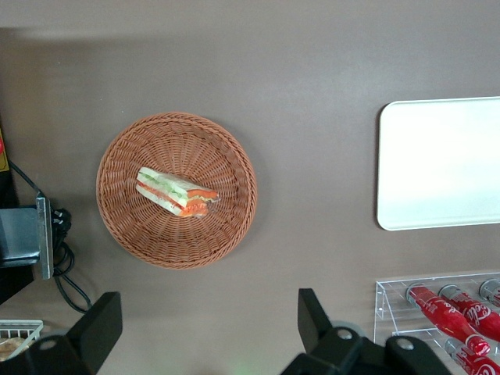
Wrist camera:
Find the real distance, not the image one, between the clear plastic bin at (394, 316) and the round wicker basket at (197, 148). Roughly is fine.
572 millimeters
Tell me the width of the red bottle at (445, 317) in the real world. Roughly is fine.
48 millimeters
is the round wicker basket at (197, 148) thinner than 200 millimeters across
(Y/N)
N
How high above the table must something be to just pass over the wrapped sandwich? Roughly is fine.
118 millimeters
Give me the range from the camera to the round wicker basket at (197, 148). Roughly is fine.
587 millimeters
